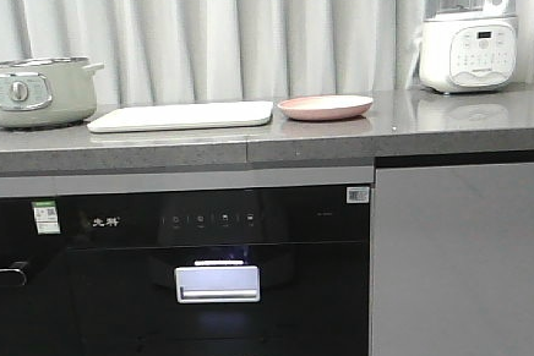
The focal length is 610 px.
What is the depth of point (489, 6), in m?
1.41
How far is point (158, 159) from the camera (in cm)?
109.3
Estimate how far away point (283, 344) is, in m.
1.24
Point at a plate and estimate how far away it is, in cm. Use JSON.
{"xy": [294, 109], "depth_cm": 121.0}
